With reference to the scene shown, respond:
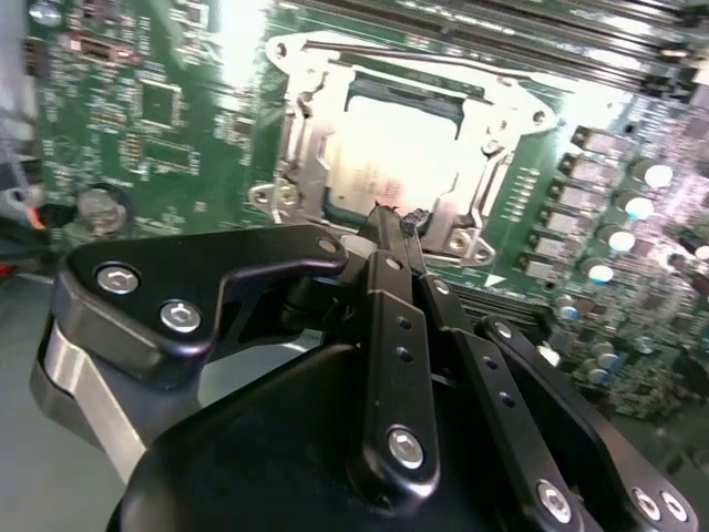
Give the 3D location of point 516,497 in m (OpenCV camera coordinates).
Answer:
(0.024, 0.034, 0.063)

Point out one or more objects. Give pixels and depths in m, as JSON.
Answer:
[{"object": "chip", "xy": [393, 155], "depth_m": 0.159}]

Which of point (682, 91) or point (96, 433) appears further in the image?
point (682, 91)

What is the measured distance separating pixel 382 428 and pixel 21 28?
0.19m

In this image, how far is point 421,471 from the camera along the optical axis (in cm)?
6.1

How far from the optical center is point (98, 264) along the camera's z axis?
0.243ft

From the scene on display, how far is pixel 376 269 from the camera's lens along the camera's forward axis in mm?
112

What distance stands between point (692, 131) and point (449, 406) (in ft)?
0.46

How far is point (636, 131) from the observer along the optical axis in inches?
6.01

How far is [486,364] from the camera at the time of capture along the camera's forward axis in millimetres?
92

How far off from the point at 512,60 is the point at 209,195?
12.6 centimetres

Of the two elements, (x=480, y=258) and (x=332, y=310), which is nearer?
(x=332, y=310)

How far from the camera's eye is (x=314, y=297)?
110mm

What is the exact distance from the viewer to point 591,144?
0.493ft

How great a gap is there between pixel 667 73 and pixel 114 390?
0.573ft

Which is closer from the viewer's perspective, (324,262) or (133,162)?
(324,262)

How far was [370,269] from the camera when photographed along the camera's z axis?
4.41 inches

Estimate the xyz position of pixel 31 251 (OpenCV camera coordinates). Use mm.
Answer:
(-147, -6, 199)
